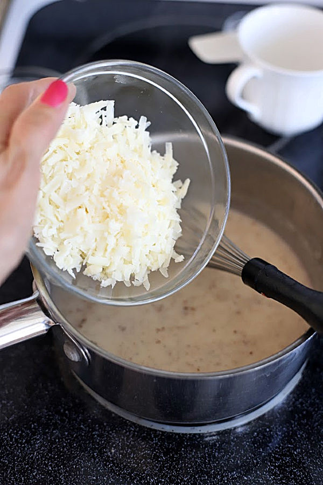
Query: Is the clear glass mixing bowl at (x=190, y=157) more than 36 centimeters in width?
Result: Nope
Query: I want to know how far the grated cheese pile is from the camera.
Result: 51.2 centimeters or so.
Query: open gripper how much for the grated cheese pile?
Result: 9.0 centimeters or so.
Query: How far is it from the clear glass mixing bowl at (x=190, y=157) over to the grated cheese pile at (x=108, y=198)?
Result: Roughly 10.0 centimeters in a straight line.
